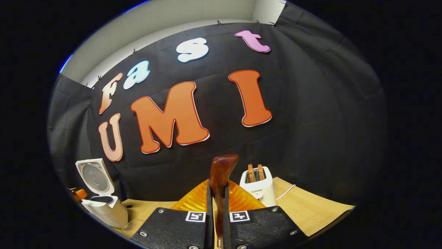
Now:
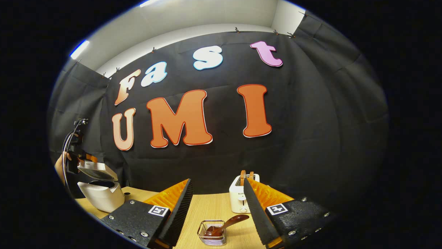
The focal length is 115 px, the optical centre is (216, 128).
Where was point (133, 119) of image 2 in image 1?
[118, 126]
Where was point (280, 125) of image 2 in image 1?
[279, 111]
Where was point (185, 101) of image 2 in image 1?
[173, 96]
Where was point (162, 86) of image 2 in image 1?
[146, 85]
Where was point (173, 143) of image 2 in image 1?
[166, 146]
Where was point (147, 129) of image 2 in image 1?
[135, 134]
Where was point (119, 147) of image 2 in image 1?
[110, 158]
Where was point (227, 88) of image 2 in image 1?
[218, 76]
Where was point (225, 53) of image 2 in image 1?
[210, 43]
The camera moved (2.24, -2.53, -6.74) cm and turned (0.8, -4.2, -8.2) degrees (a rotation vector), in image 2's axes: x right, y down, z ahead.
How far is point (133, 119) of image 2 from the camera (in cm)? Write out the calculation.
Same point in image 1: (118, 126)
Lens distortion: too large to triangulate
Estimated depth ≈ 59.6 cm
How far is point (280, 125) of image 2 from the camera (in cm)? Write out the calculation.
Same point in image 1: (279, 111)
Lens distortion: too large to triangulate
Estimated depth ≈ 55.5 cm
